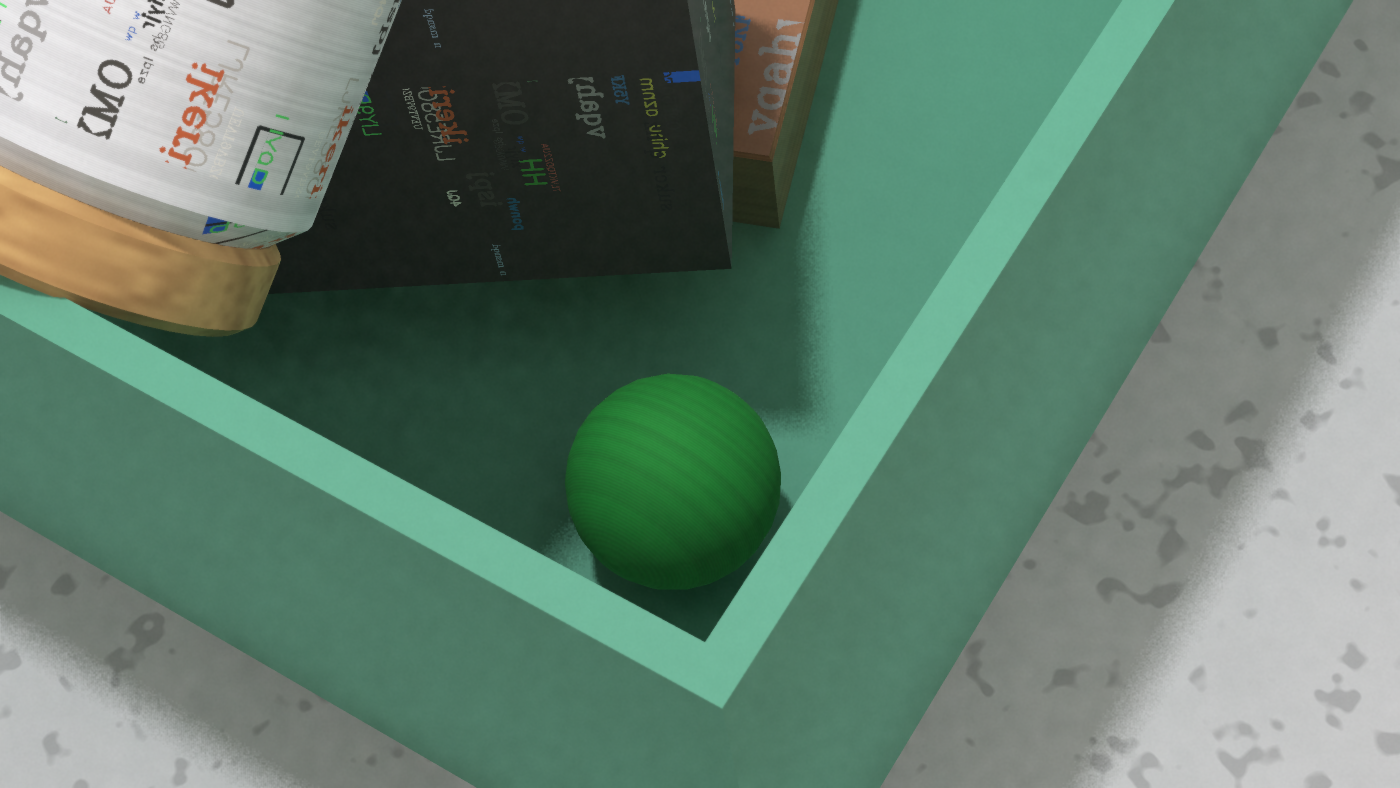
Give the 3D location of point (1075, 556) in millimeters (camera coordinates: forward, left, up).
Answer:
(468, -71, -31)

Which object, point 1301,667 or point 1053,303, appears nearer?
point 1053,303

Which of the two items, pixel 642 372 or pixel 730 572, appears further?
pixel 642 372

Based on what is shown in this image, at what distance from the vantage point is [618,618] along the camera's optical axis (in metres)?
0.339

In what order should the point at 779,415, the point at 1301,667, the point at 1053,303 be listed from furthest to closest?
the point at 779,415
the point at 1301,667
the point at 1053,303

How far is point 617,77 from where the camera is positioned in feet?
1.378

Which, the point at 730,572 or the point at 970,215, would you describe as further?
the point at 970,215

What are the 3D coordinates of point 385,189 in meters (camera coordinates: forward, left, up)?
(0.445, 0.056, 0.037)

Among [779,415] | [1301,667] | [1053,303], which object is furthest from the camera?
[779,415]

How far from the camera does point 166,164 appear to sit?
1.203 feet

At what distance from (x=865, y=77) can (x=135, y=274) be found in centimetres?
19.7

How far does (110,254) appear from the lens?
37.1 cm

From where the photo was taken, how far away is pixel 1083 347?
436mm

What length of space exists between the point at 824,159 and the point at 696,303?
0.140 ft

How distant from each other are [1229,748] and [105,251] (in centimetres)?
21.7

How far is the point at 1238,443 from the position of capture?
47.7 cm

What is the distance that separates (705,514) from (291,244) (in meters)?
0.093

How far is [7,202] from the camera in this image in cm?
36.8

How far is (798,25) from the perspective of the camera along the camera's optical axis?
49.8 centimetres

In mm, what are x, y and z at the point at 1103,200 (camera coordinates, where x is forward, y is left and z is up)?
(399, -65, 31)

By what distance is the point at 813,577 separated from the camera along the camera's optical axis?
0.343 metres

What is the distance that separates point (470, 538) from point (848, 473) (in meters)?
0.054

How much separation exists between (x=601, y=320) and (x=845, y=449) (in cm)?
15.7
